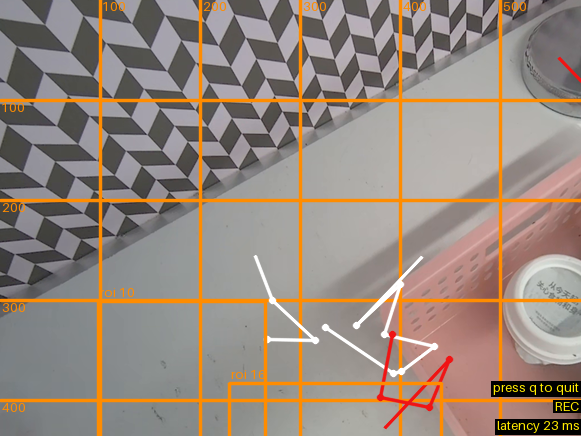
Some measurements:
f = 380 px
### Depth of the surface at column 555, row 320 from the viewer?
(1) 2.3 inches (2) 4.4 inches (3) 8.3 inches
(3) 8.3 inches

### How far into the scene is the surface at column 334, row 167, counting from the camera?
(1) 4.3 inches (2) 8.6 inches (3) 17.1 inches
(3) 17.1 inches

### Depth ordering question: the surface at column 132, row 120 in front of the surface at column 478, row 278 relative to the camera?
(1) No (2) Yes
(1) No

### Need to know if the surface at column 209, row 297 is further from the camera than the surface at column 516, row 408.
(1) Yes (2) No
(1) Yes

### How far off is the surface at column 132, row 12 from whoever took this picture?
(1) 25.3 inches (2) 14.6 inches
(2) 14.6 inches

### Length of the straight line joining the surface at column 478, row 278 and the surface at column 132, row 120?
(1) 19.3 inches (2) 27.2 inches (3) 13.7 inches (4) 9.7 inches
(3) 13.7 inches

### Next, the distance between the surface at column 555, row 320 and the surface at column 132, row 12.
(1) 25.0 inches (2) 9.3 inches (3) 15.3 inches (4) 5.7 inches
(3) 15.3 inches

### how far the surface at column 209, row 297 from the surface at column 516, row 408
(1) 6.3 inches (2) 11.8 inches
(2) 11.8 inches

